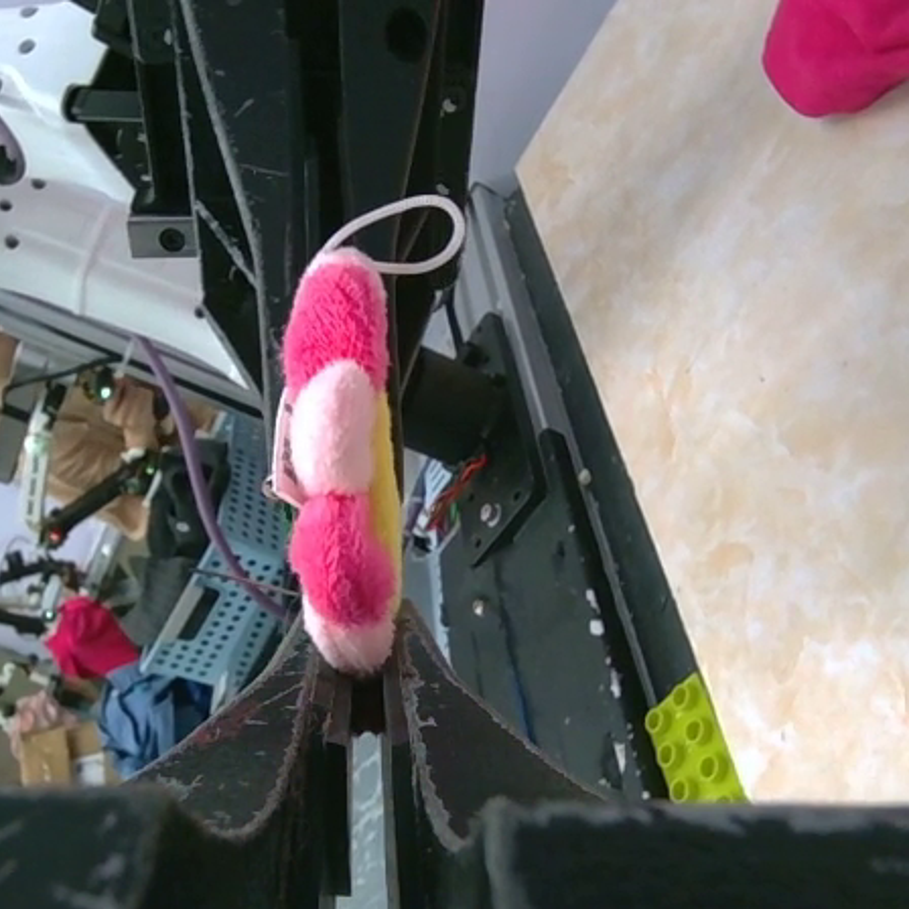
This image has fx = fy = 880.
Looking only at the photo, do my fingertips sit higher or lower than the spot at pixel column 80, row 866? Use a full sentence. In the photo, the fingertips appear higher than the spot at pixel column 80, row 866.
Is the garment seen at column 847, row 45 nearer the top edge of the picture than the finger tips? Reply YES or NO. YES.
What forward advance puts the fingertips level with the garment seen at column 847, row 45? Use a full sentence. Along the gripper's pointing direction, the garment seen at column 847, row 45 lies ahead of the fingertips by 257 mm.
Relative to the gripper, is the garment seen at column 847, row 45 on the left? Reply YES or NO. NO.
